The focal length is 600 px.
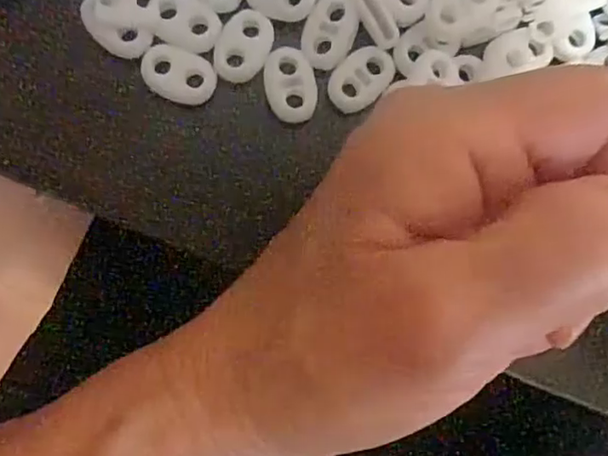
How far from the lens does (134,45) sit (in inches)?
6.94

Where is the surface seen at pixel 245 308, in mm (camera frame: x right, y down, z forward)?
(-14, 19, 141)

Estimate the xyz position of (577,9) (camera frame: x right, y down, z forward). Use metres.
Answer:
(0.085, -0.068, 0.185)

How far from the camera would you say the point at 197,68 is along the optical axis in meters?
0.18

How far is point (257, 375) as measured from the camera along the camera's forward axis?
0.438ft

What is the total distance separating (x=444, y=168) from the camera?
11.0cm

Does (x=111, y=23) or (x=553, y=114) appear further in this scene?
(x=111, y=23)

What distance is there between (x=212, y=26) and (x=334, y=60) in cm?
3.7

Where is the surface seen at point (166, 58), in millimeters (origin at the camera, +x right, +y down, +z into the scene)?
(-41, -50, 176)

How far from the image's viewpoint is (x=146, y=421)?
13.1 centimetres

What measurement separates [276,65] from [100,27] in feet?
0.17

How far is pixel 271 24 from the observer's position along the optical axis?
18.0 centimetres

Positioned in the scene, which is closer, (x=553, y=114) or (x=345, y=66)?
(x=553, y=114)

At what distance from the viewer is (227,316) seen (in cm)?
14.1

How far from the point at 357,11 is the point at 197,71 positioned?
5.0cm

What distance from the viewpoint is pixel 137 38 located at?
17.6 cm

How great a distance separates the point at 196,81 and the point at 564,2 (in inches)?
4.54

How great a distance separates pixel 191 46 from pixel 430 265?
10.5cm

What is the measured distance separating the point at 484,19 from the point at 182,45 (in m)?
0.09

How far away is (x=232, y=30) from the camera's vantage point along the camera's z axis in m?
0.18

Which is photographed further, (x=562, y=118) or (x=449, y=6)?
(x=449, y=6)
